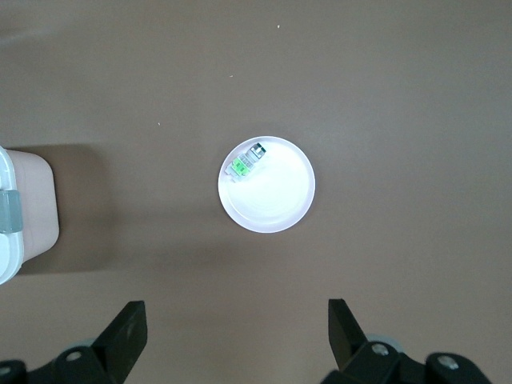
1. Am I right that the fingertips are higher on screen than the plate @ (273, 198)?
no
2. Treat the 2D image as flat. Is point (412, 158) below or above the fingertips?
above
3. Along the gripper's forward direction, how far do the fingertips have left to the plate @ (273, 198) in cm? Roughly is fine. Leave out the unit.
44
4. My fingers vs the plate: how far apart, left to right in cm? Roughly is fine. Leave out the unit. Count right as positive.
4
